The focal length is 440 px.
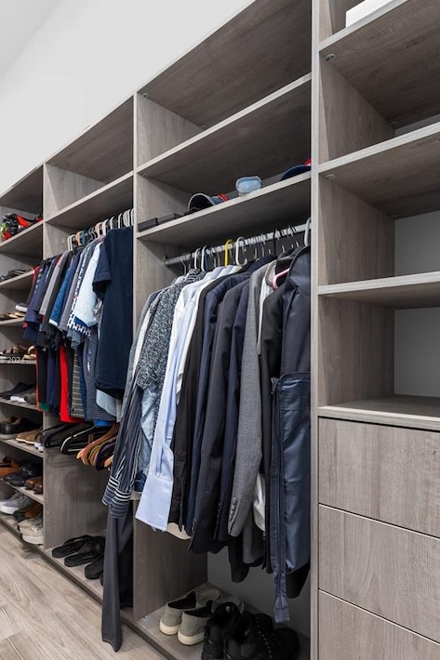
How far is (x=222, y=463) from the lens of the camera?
3.78 ft

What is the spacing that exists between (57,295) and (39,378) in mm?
493

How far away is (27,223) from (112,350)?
148 cm

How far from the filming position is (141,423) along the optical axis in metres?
1.40

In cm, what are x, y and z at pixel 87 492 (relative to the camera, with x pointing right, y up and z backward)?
(-76, -93, -239)

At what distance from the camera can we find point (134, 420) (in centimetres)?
142

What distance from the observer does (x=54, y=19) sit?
3.07 meters

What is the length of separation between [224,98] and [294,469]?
1.40 m

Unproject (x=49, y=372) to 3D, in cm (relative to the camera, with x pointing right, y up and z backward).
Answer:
(-84, -21, -210)

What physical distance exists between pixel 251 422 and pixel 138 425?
486mm

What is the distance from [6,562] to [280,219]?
223 cm

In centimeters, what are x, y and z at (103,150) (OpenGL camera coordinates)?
(-56, 85, -212)

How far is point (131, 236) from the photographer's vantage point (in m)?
1.81

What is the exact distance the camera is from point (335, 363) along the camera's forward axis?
1107 mm

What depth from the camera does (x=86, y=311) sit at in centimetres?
179

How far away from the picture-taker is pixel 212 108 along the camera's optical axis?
1795 mm

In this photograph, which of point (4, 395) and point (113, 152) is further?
point (4, 395)

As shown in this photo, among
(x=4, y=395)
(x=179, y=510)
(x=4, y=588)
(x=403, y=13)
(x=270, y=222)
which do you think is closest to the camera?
(x=403, y=13)

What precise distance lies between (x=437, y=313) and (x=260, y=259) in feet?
1.79

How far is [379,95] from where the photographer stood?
1253 mm

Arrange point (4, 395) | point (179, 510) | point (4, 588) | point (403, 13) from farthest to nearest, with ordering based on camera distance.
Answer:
point (4, 395) > point (4, 588) > point (179, 510) > point (403, 13)

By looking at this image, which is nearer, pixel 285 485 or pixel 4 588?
pixel 285 485

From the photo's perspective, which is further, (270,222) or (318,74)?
(270,222)
